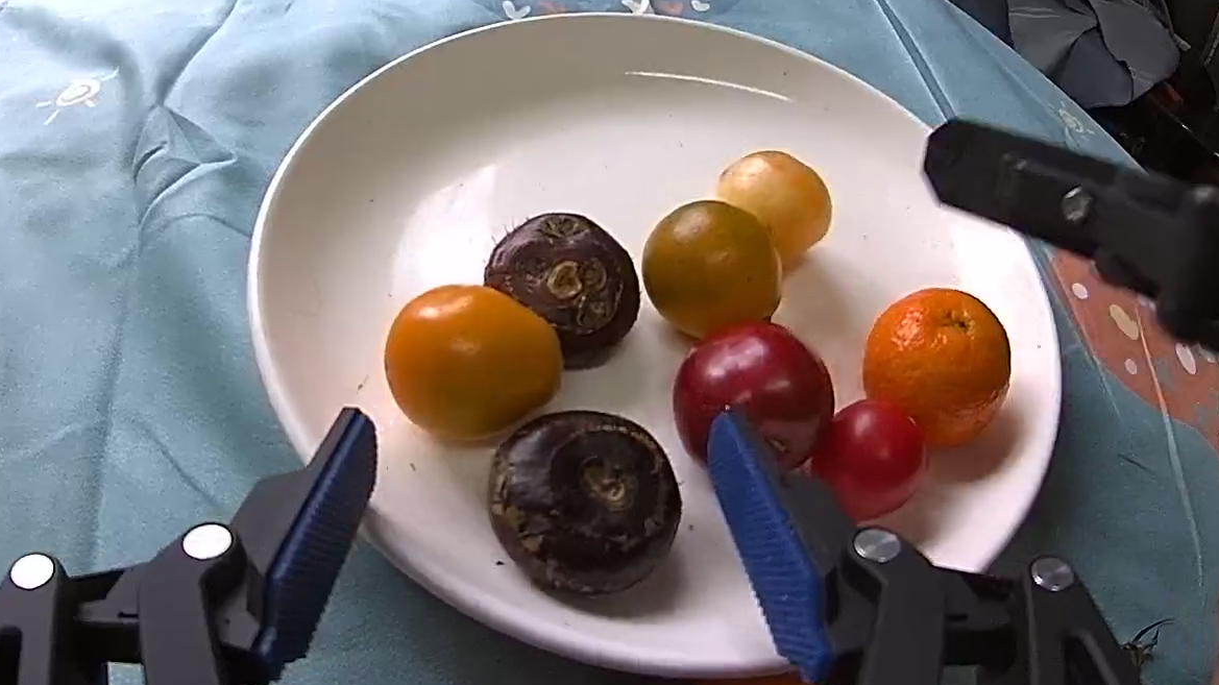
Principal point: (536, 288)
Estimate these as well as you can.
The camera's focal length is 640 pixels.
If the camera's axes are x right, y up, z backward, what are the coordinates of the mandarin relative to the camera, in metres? (0.103, -0.029, -0.141)
